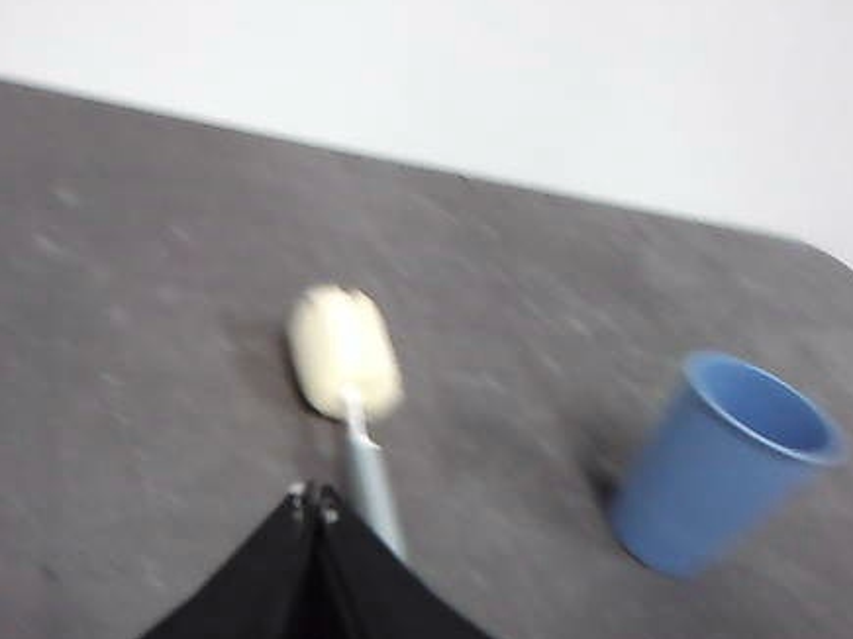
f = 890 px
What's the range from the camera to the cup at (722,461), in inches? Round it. That's 17 inches.
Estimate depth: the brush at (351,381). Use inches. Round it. It's 19 inches away.
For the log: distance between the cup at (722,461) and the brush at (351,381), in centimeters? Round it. Approximately 19 centimeters.
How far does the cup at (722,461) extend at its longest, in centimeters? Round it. 12 centimeters.
